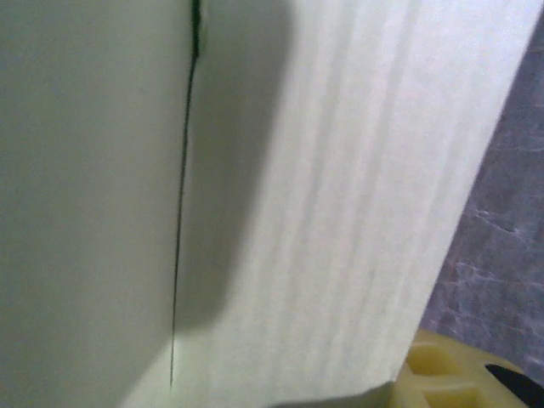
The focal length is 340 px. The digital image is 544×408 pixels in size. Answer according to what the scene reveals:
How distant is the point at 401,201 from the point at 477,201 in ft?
0.40

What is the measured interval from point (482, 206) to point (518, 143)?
0.03 m

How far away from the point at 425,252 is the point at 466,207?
0.12 metres

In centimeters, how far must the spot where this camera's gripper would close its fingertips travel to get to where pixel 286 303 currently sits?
4.7

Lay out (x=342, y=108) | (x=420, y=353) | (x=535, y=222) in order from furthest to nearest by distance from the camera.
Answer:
(x=535, y=222) → (x=420, y=353) → (x=342, y=108)

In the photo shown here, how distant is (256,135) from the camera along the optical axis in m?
0.04

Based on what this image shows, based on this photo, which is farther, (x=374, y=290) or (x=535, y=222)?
(x=535, y=222)

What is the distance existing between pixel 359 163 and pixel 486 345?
0.13 meters

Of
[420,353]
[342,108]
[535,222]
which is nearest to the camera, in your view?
[342,108]

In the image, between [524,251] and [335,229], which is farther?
[524,251]

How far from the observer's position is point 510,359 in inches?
5.08

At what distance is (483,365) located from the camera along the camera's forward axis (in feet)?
0.20

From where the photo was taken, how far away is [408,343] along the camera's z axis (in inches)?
2.25

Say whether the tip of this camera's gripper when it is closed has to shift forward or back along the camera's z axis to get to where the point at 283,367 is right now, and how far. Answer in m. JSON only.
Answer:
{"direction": "back", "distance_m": 0.038}

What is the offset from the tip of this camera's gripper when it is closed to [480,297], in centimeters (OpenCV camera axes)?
(8.8, 0.4, 4.6)

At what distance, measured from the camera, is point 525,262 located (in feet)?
0.43

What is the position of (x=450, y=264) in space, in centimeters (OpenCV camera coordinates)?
(8.2, 2.7, 14.9)

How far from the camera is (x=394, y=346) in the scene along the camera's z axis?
57mm

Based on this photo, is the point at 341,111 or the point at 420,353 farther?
the point at 420,353

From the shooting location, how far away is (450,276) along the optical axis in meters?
0.15

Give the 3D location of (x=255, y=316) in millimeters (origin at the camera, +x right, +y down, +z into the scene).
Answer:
(-2, 17, 51)

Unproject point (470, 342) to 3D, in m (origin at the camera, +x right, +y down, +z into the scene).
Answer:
(0.085, 0.058, 0.139)

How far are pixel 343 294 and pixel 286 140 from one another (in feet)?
0.08

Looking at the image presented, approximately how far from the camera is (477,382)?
0.188 feet

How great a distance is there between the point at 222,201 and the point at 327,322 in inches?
1.03

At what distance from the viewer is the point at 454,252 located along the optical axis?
0.15m
